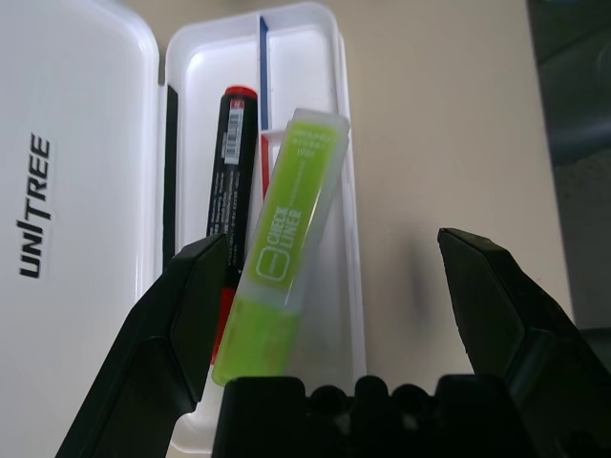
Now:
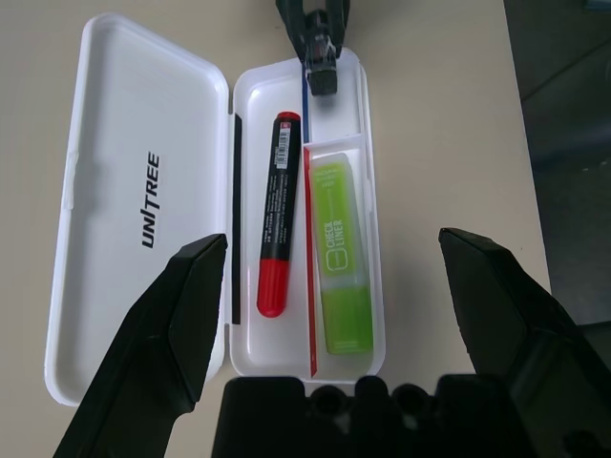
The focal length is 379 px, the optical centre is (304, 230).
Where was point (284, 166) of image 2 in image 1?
[235, 161]
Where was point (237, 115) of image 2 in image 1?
[171, 88]
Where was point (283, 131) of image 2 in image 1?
[233, 112]
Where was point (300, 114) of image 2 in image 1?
[257, 89]
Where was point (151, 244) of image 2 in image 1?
[36, 273]
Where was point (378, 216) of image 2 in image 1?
[359, 229]
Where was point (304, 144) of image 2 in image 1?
[261, 131]
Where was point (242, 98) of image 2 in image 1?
[179, 66]
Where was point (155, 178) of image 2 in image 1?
[42, 174]
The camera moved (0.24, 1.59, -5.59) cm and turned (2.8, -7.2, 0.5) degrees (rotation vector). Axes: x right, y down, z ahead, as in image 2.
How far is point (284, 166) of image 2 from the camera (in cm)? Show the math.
Match in image 1: (235, 161)
Lens distortion: small
Without the rotation = (235, 161) rotated by (-2.8, 7.2, -0.5) degrees = (283, 181)
Shift in y = 181 - 166 = 15 px
Pixels from centre = 181 - 230 = -49 px
Depth = (focal length · move down - pixels from centre · move ahead) / shift = (379 · 1.59 - (-49) · (-5.59)) / 15 = (602.61 - 273.91) / 15 = 328.7 / 15 = 21.9 cm
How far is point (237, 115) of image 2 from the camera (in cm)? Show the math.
Match in image 1: (171, 88)
Lens distortion: small
Without the rotation = (171, 88) rotated by (-2.8, 7.2, -0.5) degrees = (223, 114)
Shift in x = 223 - 237 = -14 px
Pixels from centre = 223 - 304 = -81 px
Depth = (focal length · move right - pixels from centre · move ahead) / shift = (379 · 0.24 - (-81) · (-5.59)) / (-14) = (90.96 - 452.79) / (-14) = -361.83 / (-14) = 25.8 cm
